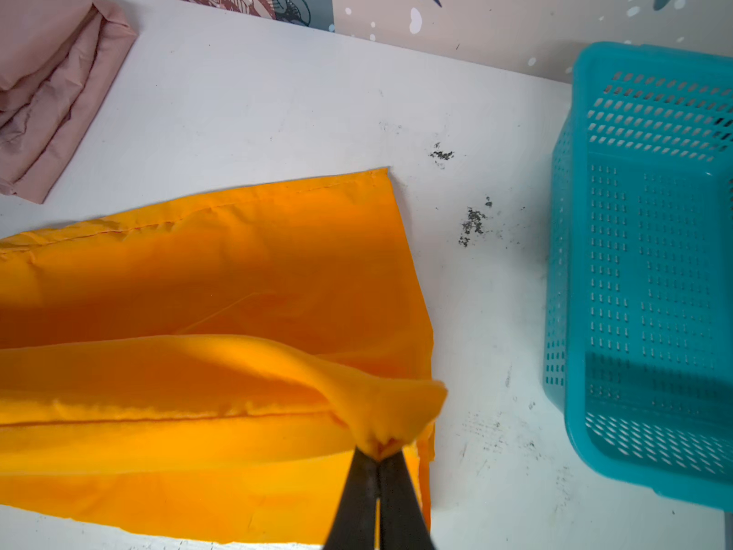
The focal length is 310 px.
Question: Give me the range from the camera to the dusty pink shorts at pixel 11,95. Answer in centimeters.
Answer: 36.7 cm.

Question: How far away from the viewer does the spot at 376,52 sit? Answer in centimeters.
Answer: 41.3 cm.

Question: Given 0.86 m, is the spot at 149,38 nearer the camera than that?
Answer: Yep.

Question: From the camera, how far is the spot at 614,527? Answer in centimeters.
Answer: 28.5 cm.

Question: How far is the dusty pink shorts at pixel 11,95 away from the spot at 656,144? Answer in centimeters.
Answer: 74.3 cm.

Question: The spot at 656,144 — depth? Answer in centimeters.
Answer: 33.9 cm.

